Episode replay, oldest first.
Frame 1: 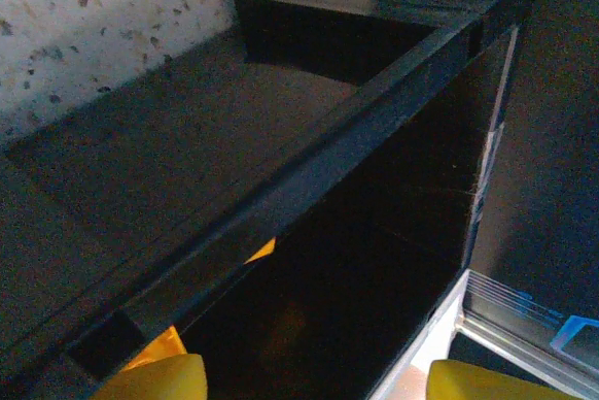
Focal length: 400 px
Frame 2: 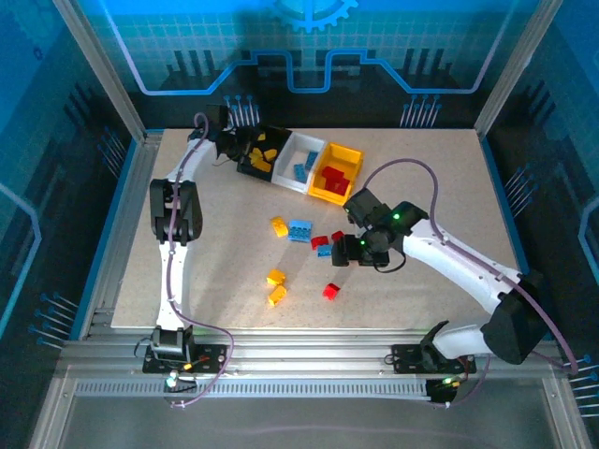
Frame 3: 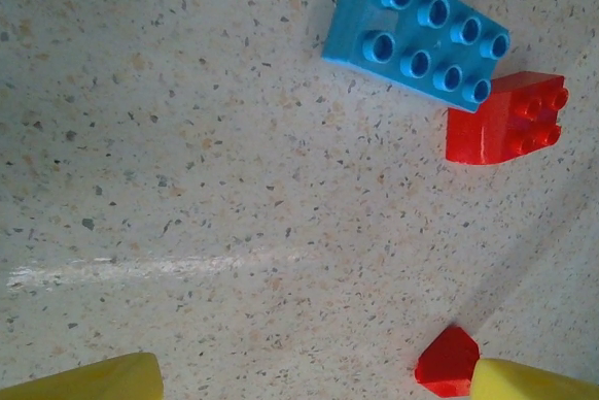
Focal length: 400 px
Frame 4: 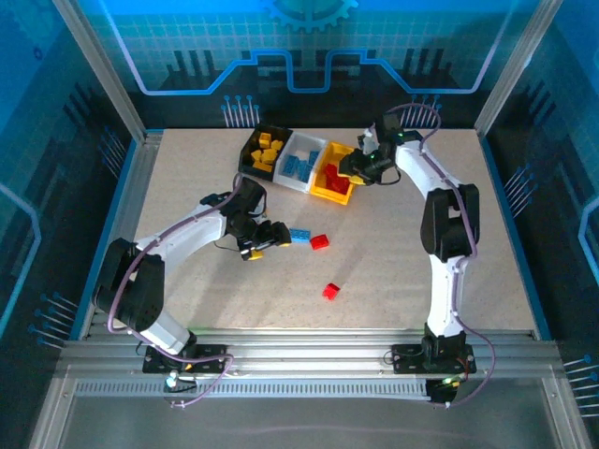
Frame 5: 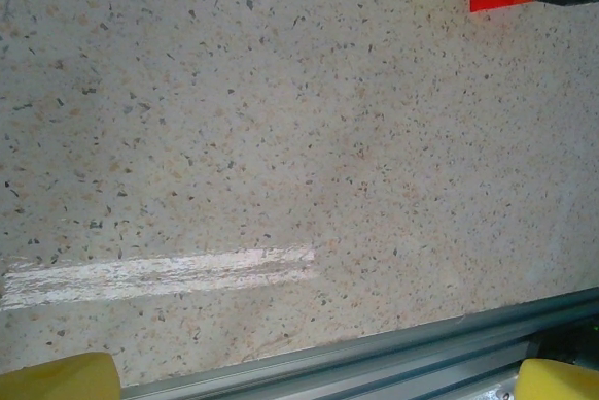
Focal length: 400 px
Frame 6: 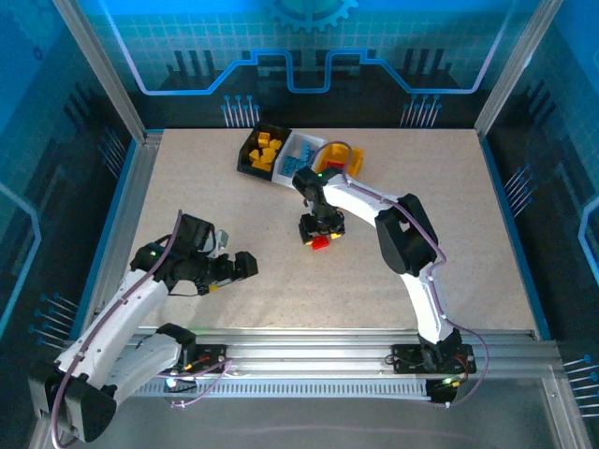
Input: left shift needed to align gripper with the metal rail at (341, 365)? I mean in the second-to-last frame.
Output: Nope.
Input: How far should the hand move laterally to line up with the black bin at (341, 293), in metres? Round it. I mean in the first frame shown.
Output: Right by 0.01 metres.
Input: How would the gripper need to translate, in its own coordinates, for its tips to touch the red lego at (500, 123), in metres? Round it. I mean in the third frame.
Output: Right by 0.08 metres, up by 0.04 metres, forward by 0.10 metres.
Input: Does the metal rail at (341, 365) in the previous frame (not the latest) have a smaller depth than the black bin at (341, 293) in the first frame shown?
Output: Nope.
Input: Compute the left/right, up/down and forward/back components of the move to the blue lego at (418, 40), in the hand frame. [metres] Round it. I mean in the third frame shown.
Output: Right by 0.03 metres, up by 0.07 metres, forward by 0.08 metres.
